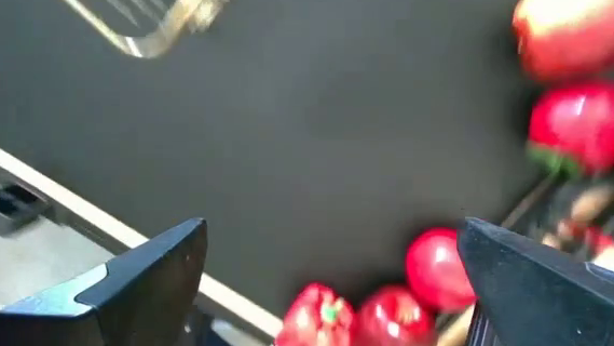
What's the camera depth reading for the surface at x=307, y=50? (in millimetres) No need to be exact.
311
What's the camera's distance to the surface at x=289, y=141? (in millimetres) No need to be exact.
341
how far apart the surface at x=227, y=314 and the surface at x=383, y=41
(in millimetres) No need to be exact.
346
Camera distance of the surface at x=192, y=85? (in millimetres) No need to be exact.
331
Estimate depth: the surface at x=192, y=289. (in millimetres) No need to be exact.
95
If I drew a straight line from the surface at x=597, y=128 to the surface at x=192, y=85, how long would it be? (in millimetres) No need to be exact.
339
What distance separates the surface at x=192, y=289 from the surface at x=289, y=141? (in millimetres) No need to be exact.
254
